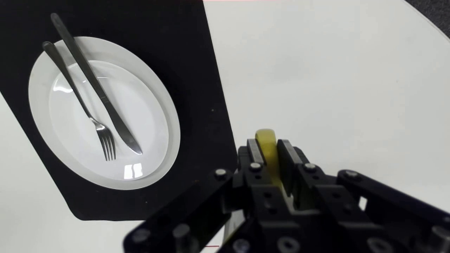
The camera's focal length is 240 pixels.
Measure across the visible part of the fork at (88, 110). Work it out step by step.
Actual span ~ 18.2 cm
Opposite edges: (49, 42), (115, 158)
Span in pixels = sqrt((115 - 49)**2 + (158 - 42)**2) = 133 px
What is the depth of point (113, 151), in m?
0.379
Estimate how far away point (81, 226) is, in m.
0.517
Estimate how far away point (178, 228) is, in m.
0.087
